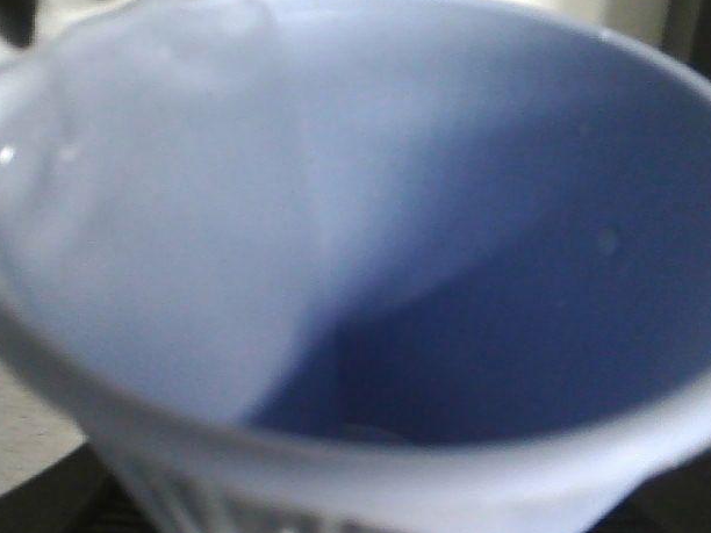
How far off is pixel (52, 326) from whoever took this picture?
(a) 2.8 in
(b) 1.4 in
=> a
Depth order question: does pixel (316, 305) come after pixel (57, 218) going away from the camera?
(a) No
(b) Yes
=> b
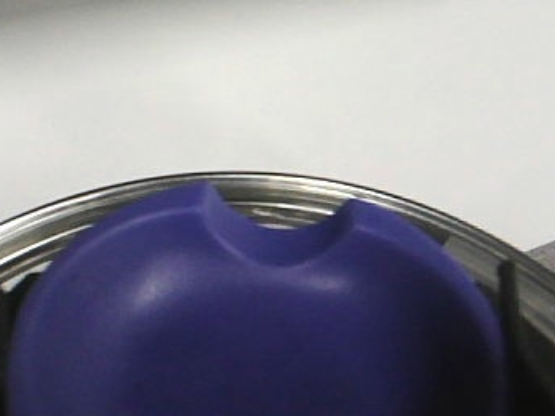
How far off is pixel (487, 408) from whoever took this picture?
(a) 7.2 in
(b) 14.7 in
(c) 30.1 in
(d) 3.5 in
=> d
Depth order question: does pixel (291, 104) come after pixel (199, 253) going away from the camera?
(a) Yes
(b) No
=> a
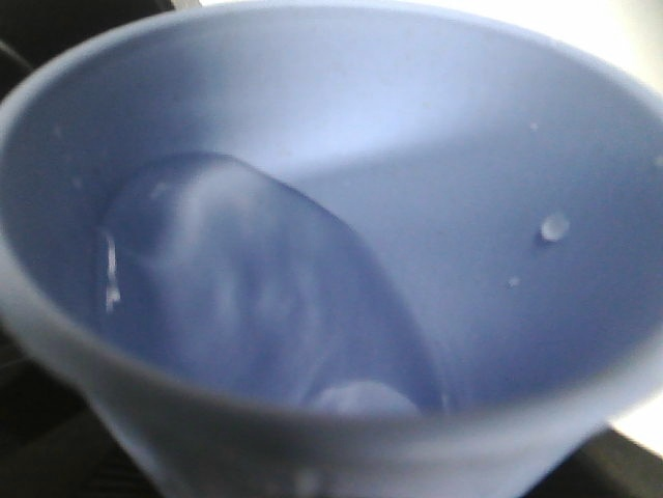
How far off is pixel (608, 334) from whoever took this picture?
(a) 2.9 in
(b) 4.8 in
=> a
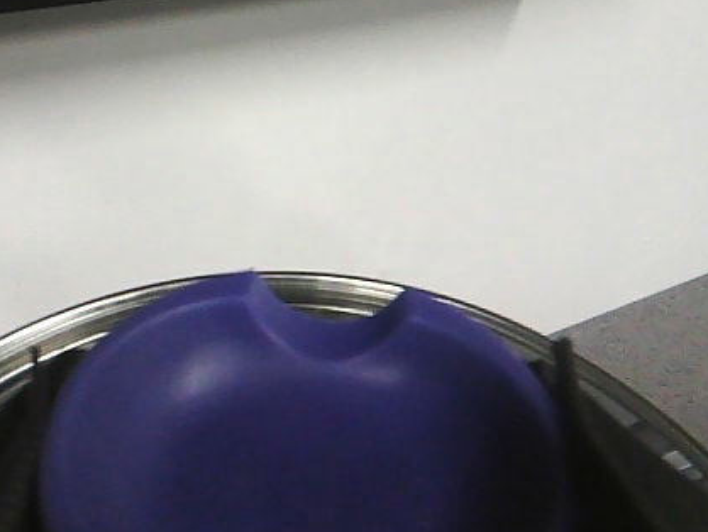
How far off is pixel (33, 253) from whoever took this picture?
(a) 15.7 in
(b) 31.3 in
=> a
